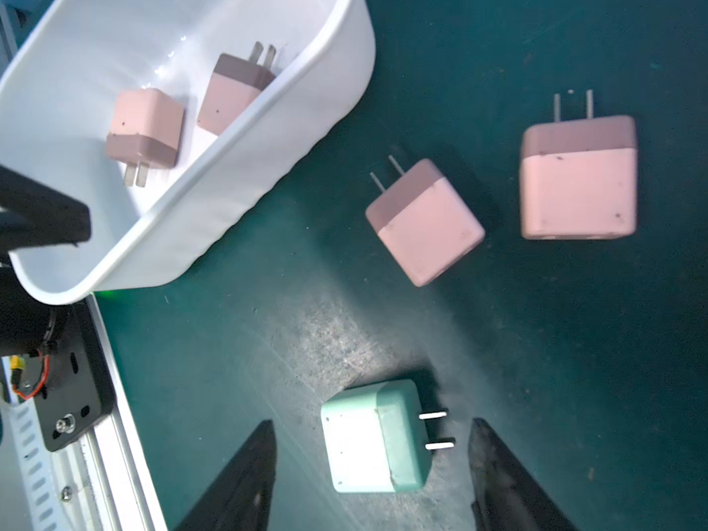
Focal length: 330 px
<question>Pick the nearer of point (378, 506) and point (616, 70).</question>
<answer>point (616, 70)</answer>
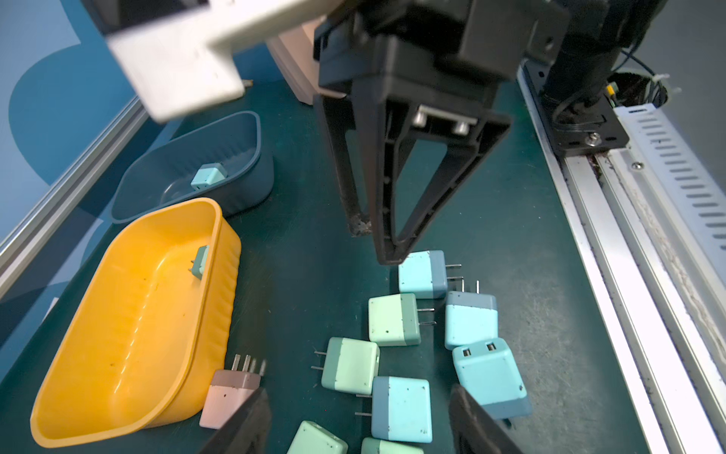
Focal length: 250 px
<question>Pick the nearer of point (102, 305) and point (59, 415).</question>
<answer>point (59, 415)</answer>
